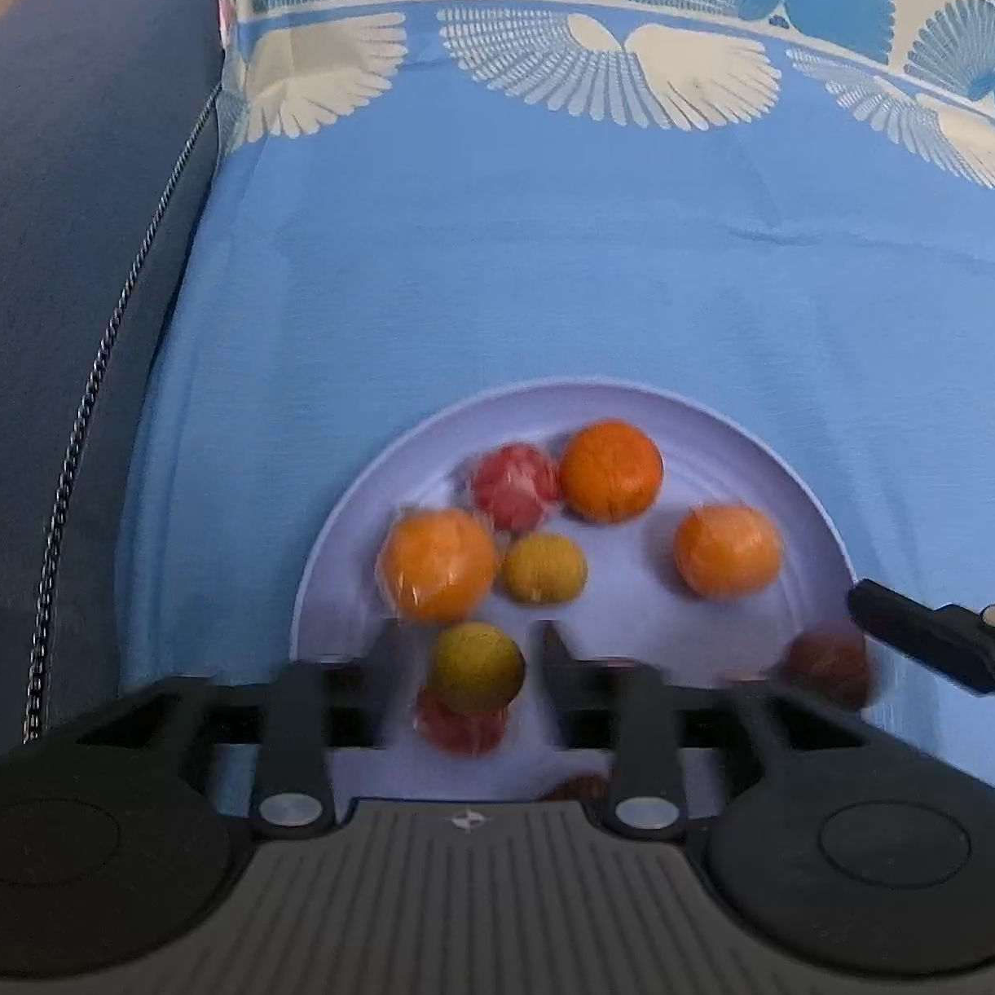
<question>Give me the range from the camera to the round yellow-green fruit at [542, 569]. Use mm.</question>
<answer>I'd say 198 mm.</answer>
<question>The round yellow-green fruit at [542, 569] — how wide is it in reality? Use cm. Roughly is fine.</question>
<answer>My estimate is 3 cm.</answer>
